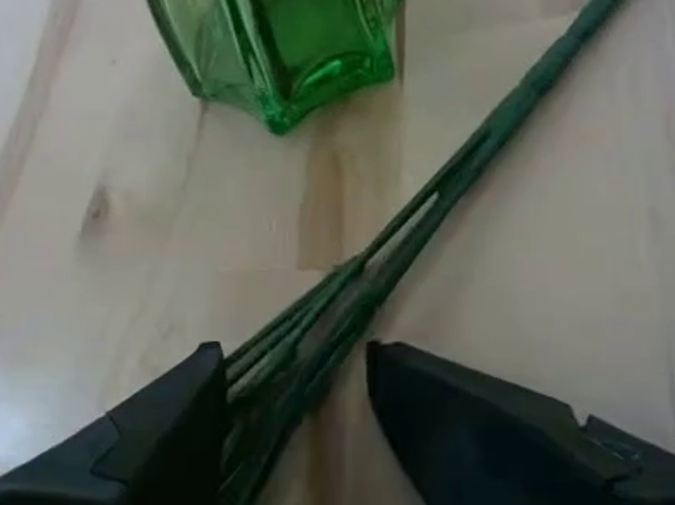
Counting only the direction the gripper points, the green vase seen at (275, 33) is ahead of the jaw tips by 42 mm.
Compared with the fingertips, the loose flower stems seen at (468, 166) sits off to the side by 31 mm right.
Before approaching the green vase seen at (275, 33), the arm must first move 11 mm left and 63 mm up.
